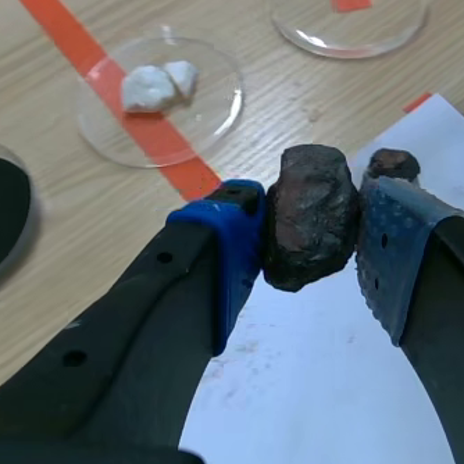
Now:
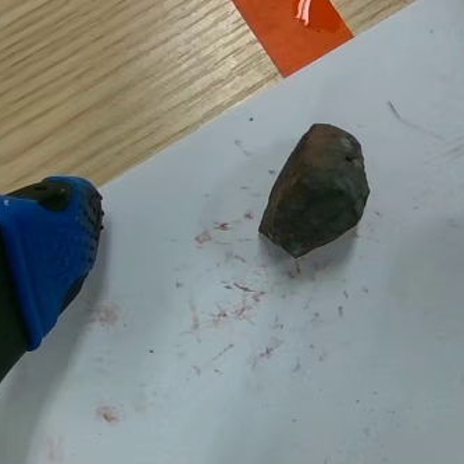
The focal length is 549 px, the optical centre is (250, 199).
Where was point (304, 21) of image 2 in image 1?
hidden
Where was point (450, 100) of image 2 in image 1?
hidden
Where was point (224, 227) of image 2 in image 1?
hidden
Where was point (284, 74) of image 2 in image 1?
hidden
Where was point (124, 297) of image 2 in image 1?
hidden
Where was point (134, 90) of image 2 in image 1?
hidden
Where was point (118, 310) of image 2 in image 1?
hidden
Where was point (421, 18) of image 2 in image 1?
hidden
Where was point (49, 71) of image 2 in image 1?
[105, 261]
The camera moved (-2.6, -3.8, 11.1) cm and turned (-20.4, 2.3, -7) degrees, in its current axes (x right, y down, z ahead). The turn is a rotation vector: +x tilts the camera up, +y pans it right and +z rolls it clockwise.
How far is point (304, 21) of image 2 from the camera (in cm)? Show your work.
In image 1: hidden, so can't triangulate
Depth by eye ≈ 13.1 cm
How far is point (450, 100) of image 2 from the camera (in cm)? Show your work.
In image 1: hidden, so can't triangulate
Depth by eye ≈ 12.7 cm
